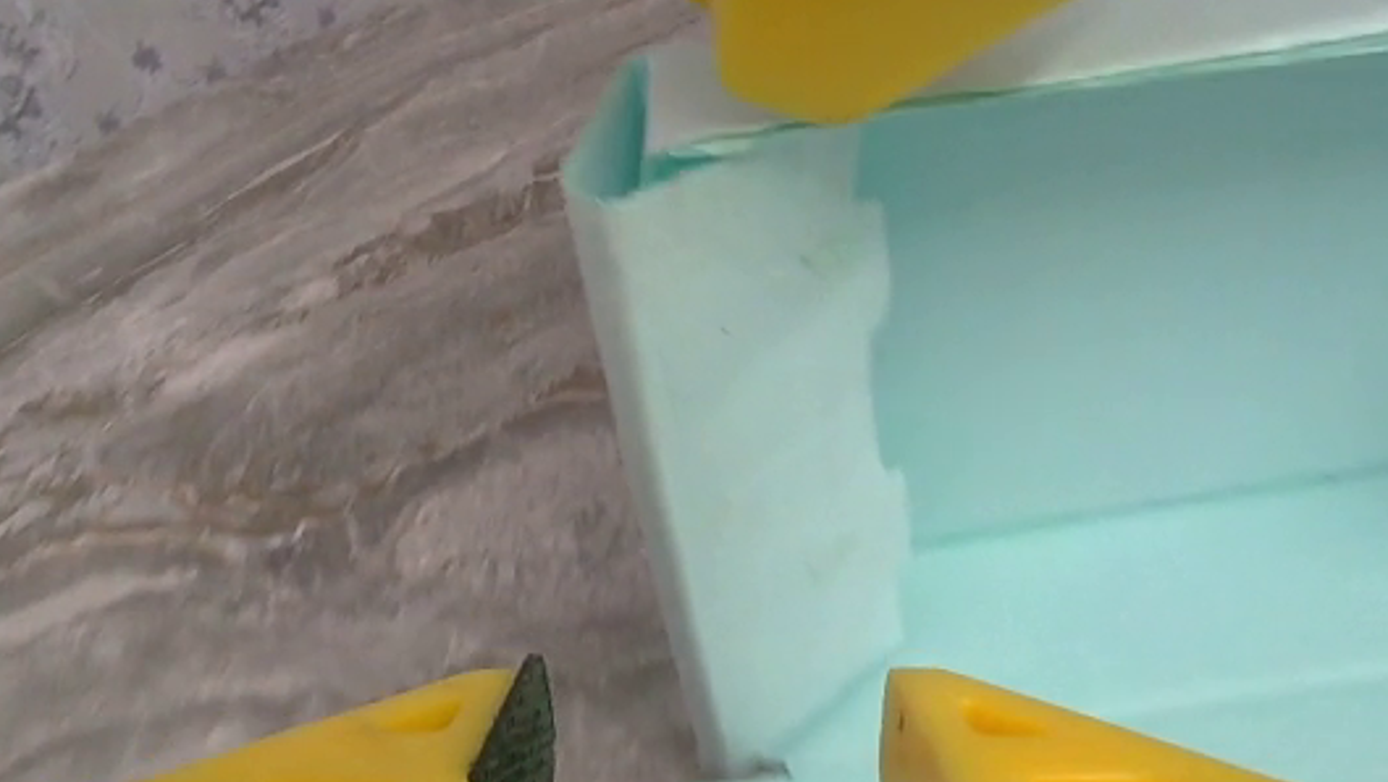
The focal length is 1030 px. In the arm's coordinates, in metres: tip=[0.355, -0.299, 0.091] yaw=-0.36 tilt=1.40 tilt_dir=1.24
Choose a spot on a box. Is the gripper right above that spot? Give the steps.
Box: pixel (1079, 379)
Where the gripper would land: below the picture
Gap right in the picture ~ 0.055 m
Gap up in the picture ~ 0.072 m
Picture right, in the arm's axes = (cos(yaw), sin(yaw)) = (cos(-0.36), sin(-0.36)) = (0.936, -0.352)
Picture up, in the arm's axes = (-sin(yaw), cos(yaw)) = (0.352, 0.936)
Move = gap right * picture right + gap up * picture up = 0.055 * (0.936, -0.352) + 0.072 * (0.352, 0.936) = (0.077, 0.048) m
New position = tip + move = (0.355, -0.299) + (0.077, 0.048) = (0.432, -0.251) m
Distance to move = sqrt(0.077**2 + 0.048**2) = 0.091 m
Lined up (within 0.02 m)? 0.091 >= 0.02, so no
